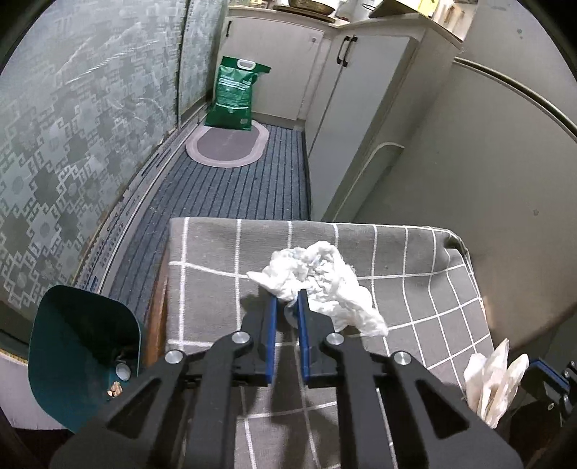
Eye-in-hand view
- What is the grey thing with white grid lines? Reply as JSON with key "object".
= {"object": "checked cloth"}
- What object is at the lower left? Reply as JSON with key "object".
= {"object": "bin"}
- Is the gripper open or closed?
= The gripper is nearly closed, with just a small gap between its fingers.
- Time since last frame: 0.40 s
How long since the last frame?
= It has been 0.40 s since the last frame.
- Estimate the distance from the camera to the checked cloth at x=414, y=289. I need it in cm. Digits only.
= 16.1
